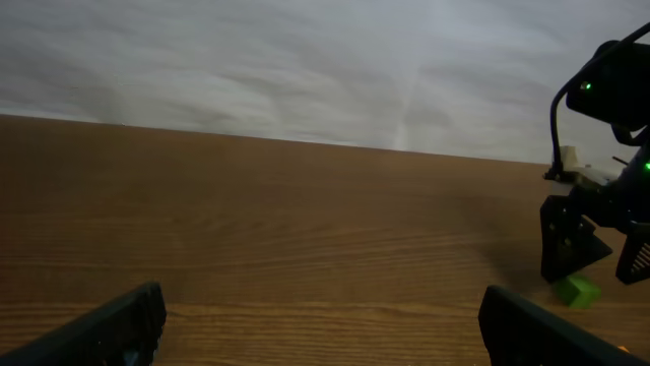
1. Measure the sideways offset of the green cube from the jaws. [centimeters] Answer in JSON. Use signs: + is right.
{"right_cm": 27.4}
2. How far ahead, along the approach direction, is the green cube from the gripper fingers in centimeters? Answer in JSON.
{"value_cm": 20.2}
